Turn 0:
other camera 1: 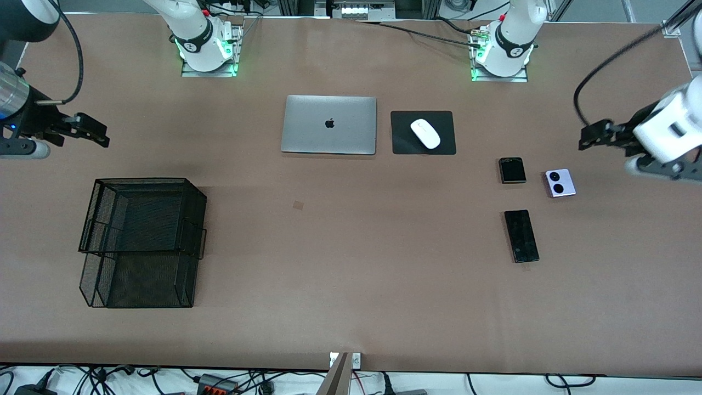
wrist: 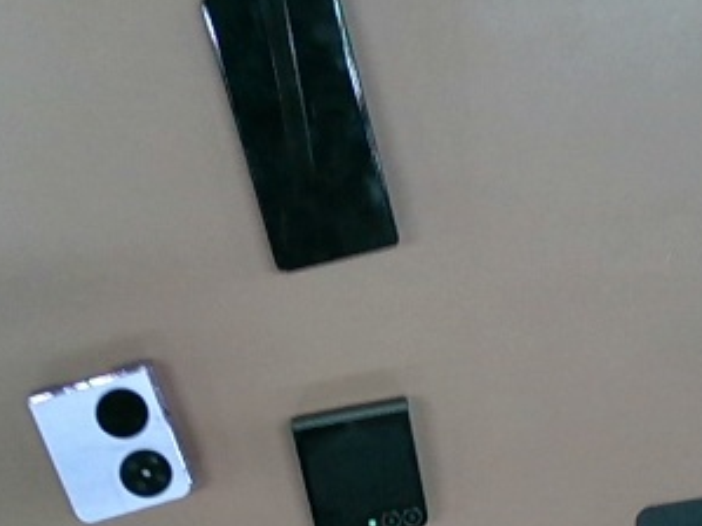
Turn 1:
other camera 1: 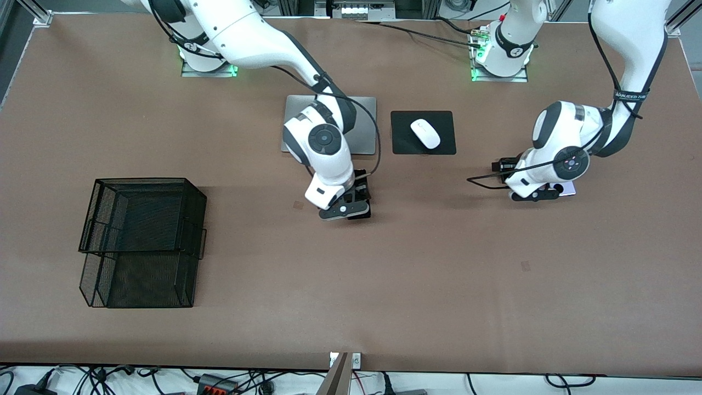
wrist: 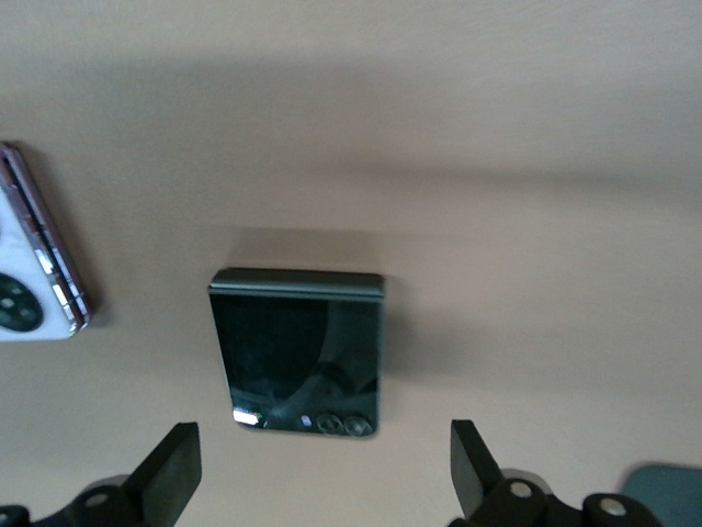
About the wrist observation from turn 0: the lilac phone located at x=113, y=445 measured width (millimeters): 74
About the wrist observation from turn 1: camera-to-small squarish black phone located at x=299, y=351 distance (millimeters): 177
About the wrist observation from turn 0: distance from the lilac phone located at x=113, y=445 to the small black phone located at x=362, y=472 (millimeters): 149
